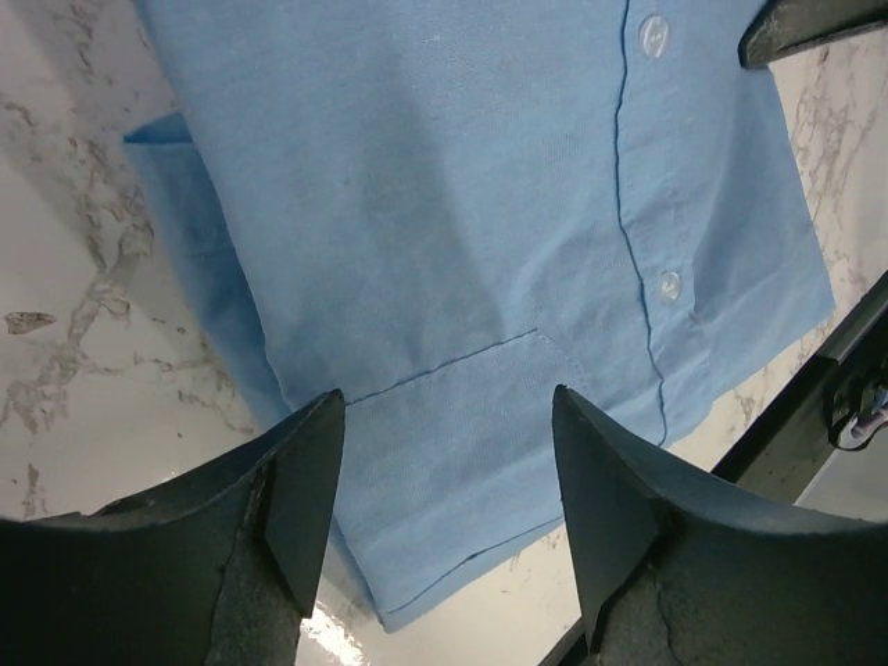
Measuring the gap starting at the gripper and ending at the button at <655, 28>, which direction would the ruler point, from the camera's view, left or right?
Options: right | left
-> right
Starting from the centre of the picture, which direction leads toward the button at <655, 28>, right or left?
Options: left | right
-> right
